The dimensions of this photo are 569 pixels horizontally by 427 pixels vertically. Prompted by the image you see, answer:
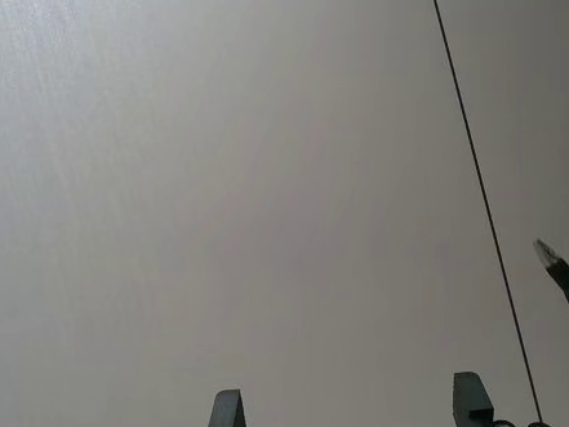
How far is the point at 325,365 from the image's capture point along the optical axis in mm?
450

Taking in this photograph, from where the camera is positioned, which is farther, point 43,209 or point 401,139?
point 401,139

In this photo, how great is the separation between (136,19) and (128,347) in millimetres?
258

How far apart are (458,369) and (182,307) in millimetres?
293

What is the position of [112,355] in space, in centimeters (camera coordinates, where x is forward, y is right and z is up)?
(38.3, -12.6, -10.5)

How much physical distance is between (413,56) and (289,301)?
0.29m

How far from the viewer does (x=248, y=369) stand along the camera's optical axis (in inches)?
16.61

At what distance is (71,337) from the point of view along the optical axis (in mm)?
375

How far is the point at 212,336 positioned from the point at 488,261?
12.31 inches

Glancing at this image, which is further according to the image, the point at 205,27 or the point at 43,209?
the point at 205,27

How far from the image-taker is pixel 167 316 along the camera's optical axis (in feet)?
1.32

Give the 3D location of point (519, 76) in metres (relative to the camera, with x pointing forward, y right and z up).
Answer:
(0.596, 0.284, 0.166)

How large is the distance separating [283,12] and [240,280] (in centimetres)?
25.0

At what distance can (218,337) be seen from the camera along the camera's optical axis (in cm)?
41.6

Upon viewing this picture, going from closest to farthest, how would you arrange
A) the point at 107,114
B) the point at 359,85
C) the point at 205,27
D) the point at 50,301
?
1. the point at 50,301
2. the point at 107,114
3. the point at 205,27
4. the point at 359,85

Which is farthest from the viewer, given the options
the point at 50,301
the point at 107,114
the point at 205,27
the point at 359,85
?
the point at 359,85

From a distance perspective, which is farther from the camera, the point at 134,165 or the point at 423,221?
the point at 423,221

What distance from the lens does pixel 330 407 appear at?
0.45m

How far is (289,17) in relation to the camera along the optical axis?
18.89 inches

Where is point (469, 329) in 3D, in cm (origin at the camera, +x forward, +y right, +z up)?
(51.9, 19.5, -12.3)

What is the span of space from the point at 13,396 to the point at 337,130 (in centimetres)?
33.6

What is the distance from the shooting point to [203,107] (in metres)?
0.43

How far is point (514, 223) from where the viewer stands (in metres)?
0.56
